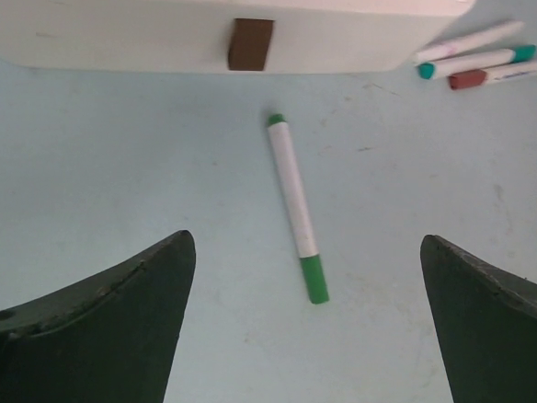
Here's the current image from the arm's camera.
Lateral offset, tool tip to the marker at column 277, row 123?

Probably 1.9 centimeters to the left.

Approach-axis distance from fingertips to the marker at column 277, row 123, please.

The marker at column 277, row 123 is 11.8 centimeters ahead.

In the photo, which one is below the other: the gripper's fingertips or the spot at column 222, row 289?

The spot at column 222, row 289 appears below the gripper's fingertips in the photo.

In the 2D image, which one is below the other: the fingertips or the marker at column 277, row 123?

The fingertips appear below the marker at column 277, row 123 in the 2D image.

